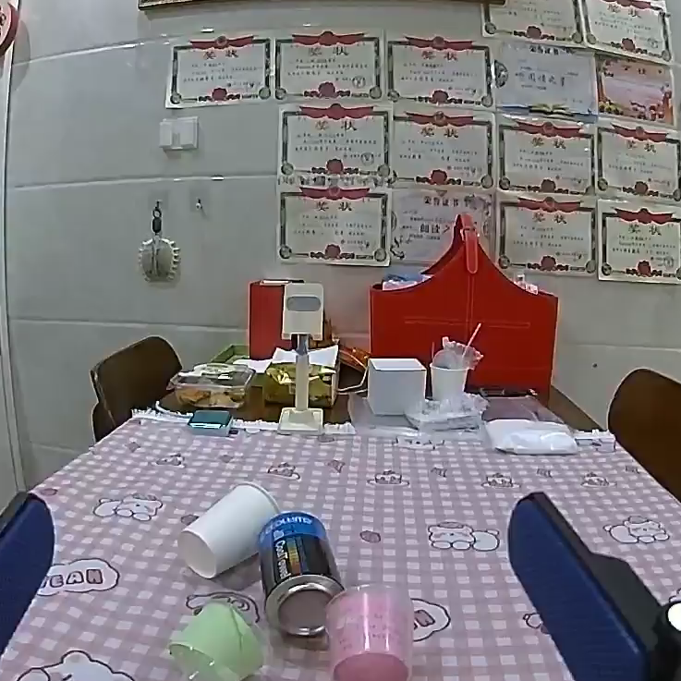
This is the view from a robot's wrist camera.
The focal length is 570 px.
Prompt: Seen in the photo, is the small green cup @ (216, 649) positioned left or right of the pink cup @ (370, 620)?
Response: Left

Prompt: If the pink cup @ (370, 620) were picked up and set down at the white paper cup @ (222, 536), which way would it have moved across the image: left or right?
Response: Left

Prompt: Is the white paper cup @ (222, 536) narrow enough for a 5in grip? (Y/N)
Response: Y

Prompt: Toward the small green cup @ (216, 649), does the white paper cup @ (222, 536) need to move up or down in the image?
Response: Down

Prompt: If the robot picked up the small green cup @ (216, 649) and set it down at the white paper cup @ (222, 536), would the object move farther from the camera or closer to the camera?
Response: Farther

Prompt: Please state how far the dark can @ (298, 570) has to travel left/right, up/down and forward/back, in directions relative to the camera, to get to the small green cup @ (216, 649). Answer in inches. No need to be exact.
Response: Left 2in / down 1in / back 3in

